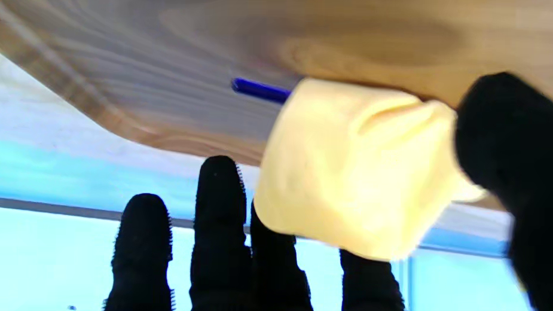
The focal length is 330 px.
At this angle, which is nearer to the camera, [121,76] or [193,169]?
[121,76]

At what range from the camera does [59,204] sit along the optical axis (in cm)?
40.1

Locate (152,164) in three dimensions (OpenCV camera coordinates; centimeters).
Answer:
(-14.0, 1.1, 37.4)

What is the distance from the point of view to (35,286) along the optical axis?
14.60 inches

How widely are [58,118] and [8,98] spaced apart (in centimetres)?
3.7

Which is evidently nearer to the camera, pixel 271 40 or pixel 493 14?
pixel 493 14

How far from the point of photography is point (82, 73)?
16.2cm

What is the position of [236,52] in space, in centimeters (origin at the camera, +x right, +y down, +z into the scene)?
(-1.5, -3.8, 12.3)

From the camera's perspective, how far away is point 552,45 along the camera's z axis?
87 millimetres

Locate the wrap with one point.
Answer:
(357, 161)

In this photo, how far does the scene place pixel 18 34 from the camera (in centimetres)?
13.7

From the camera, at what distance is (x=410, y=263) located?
1.344ft

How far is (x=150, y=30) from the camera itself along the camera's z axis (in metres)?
0.121

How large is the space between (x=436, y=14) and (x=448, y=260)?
0.417 m

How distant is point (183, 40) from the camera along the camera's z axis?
0.403 ft

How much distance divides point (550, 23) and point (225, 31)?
0.092 m

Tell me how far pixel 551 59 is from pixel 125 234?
5.66 inches

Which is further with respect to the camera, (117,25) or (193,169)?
(193,169)
